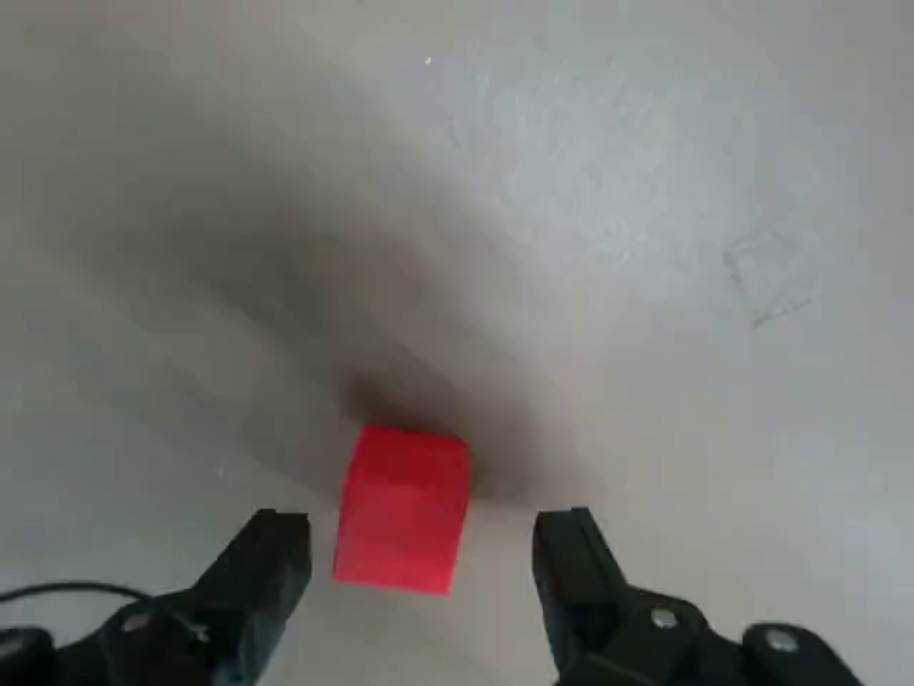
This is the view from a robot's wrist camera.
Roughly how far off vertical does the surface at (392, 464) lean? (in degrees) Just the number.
7

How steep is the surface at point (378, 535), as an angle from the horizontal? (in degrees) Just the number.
1

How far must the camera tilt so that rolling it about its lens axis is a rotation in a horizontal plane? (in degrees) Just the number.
15

